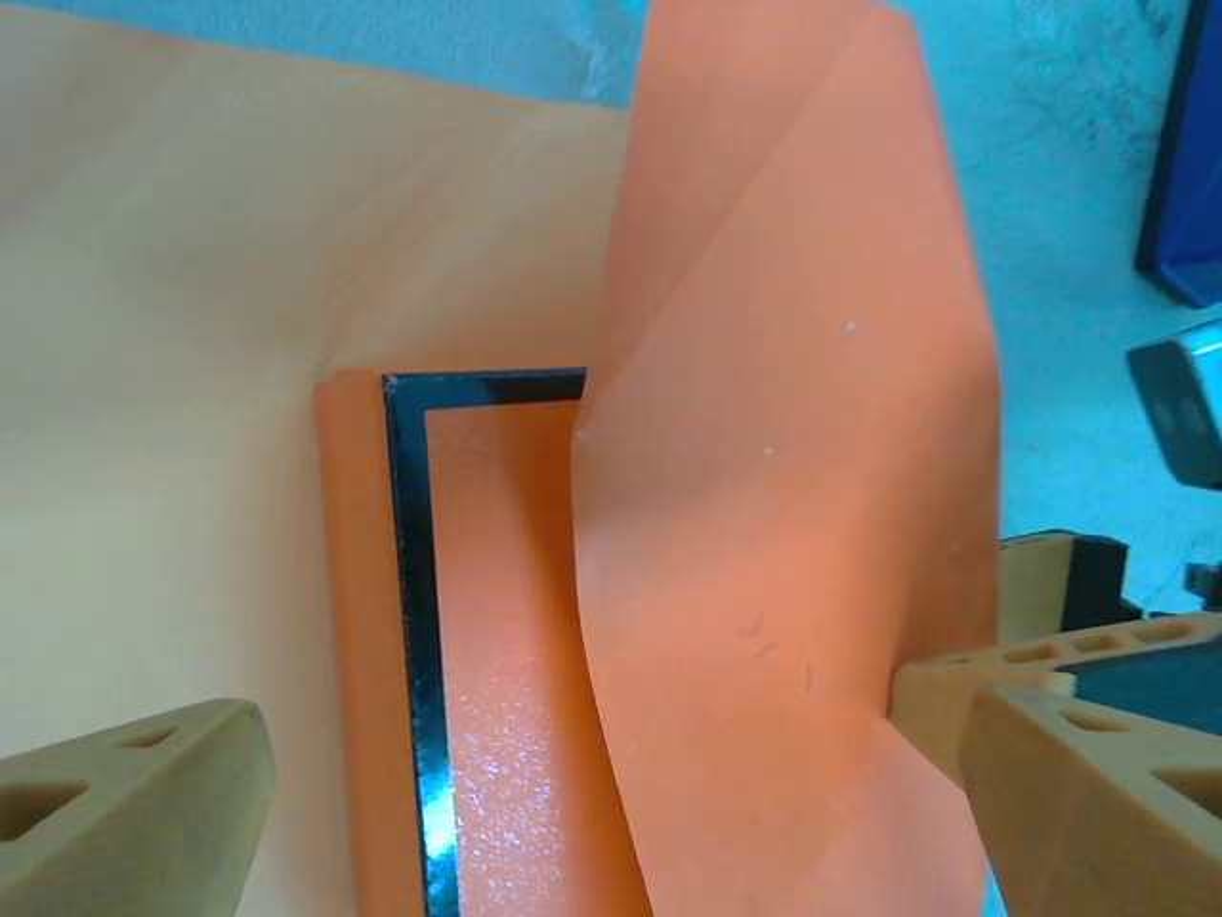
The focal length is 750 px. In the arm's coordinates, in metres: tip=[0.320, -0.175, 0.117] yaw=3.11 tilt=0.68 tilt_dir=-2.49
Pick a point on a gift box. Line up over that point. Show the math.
Gift box: pixel (493, 631)
Where the gripper would land: (510, 660)
Error right in the image ~ -0.003 m
Error up in the image ~ 0.006 m
Image right, in the arm's axes = (cos(yaw), sin(yaw)) = (cos(3.11), sin(3.11)) = (-1.000, 0.032)
Image up, in the arm's axes = (-sin(yaw), cos(yaw)) = (-0.032, -1.000)
Move = error right * image right + error up * image up = -0.003 * (-1.000, 0.032) + 0.006 * (-0.032, -1.000) = (0.003, -0.006) m
New position = tip + move = (0.320, -0.175) + (0.003, -0.006) = (0.323, -0.181) m
Length of the move = sqrt(0.003**2 + (-0.006)**2) = 0.007 m
Lined up to begin with (within 0.02 m)? 0.007 < 0.02, so yes
